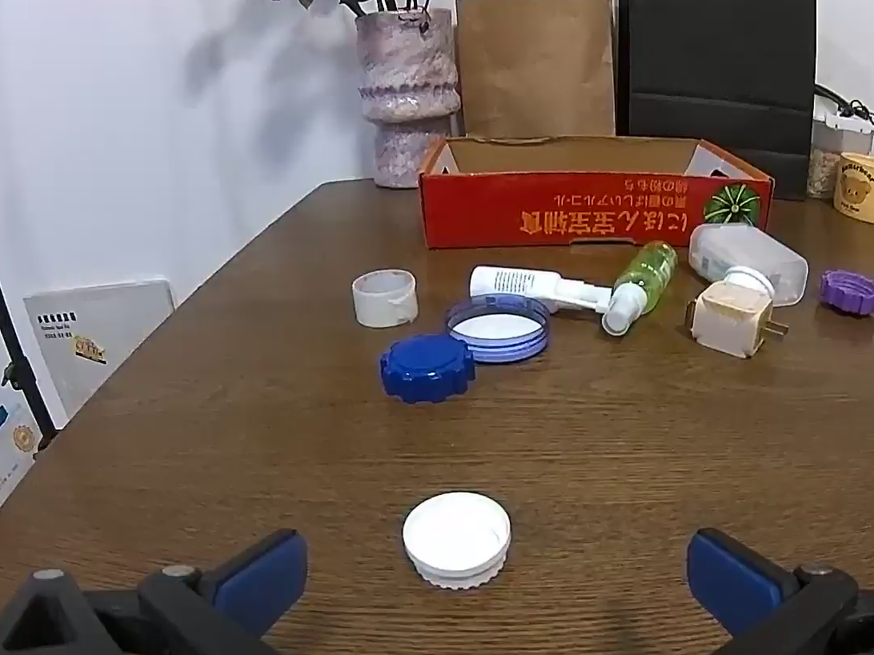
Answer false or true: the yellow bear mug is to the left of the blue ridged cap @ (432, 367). false
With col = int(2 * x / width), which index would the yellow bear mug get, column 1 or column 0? column 1
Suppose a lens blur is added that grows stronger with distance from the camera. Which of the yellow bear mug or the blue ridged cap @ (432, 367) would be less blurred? the blue ridged cap
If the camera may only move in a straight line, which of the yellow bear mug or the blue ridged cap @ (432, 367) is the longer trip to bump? the yellow bear mug
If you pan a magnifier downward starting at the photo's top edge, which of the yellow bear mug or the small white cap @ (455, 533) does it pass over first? the yellow bear mug
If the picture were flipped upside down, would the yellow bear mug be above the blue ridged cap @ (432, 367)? no
